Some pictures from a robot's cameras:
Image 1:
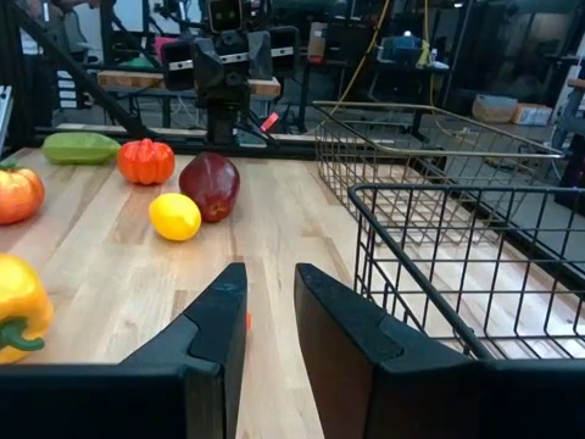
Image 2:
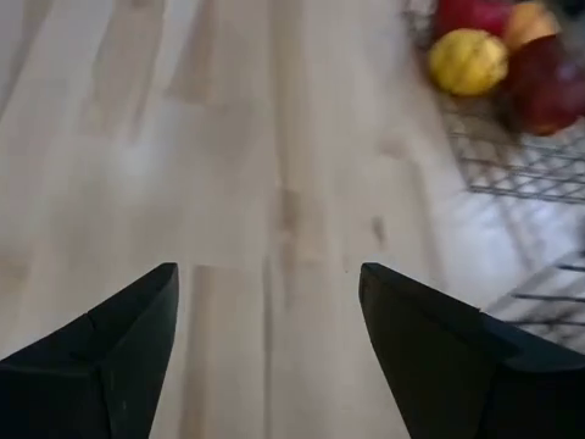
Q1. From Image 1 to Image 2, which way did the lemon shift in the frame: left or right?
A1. right

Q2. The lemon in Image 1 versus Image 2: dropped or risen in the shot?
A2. dropped

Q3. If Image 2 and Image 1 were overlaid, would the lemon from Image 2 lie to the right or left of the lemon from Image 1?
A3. right

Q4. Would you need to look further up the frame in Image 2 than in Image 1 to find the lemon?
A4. yes

